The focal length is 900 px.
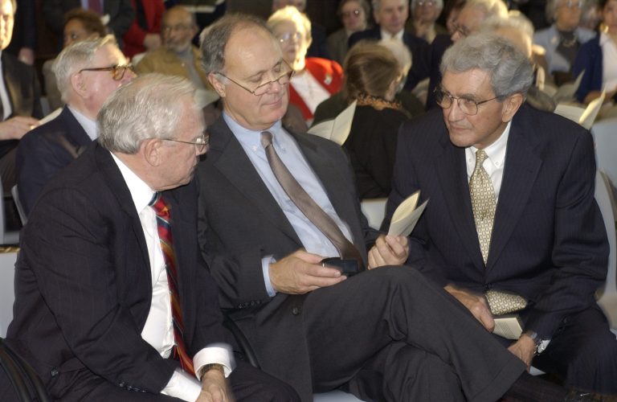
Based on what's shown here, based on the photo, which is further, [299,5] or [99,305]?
[299,5]

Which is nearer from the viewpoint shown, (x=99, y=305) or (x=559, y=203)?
(x=99, y=305)

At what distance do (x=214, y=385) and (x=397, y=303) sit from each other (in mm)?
608

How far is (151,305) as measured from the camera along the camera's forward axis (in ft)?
9.05

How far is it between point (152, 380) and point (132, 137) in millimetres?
704

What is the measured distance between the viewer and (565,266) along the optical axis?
3.22 metres

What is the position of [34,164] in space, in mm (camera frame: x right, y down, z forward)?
(-1108, -148, 3648)

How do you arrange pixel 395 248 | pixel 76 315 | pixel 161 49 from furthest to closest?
pixel 161 49 > pixel 395 248 > pixel 76 315

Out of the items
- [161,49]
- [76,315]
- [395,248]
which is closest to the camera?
[76,315]

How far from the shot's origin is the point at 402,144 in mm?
3441

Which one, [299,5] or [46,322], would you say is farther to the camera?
[299,5]

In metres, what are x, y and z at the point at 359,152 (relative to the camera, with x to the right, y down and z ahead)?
(0.26, -0.25, 4.64)

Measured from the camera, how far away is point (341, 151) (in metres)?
3.52

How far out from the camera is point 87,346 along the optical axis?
8.25 feet

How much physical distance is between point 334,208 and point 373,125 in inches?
54.8

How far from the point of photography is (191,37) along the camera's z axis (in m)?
7.08

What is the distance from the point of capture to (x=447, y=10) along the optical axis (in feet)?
27.6

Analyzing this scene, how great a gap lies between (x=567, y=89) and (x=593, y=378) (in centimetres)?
268

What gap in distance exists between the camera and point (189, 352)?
2.89m

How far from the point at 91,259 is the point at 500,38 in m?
1.66

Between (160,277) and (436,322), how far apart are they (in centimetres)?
86

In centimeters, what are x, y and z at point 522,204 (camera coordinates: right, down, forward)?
(77, 1, 324)

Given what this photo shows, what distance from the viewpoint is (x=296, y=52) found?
599 centimetres
